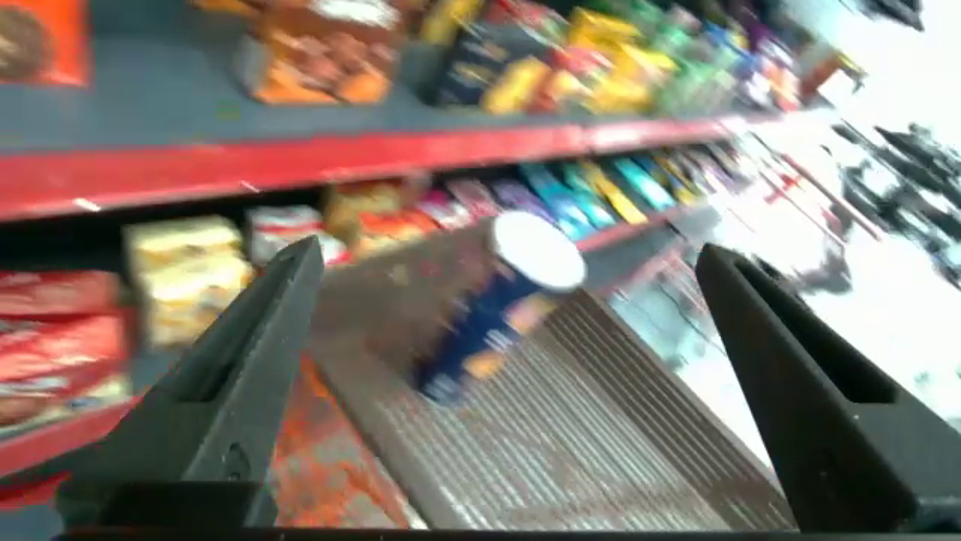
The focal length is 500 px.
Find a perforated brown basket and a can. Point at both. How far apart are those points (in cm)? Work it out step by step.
Perforated brown basket: pixel (578, 445), depth ≈ 54.1 cm
Can: pixel (542, 268), depth ≈ 36.9 cm
Difference across the image ≈ 20.5 cm
Depth difference = 54.1 - 36.9 = 17.2 cm
Distance = sqrt(difference across the image^2 + depth difference^2) = sqrt(20.5^2 + 17.2^2) = 26.8 cm
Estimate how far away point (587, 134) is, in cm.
73.0
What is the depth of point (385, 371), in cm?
47.8
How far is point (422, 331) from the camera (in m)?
0.527
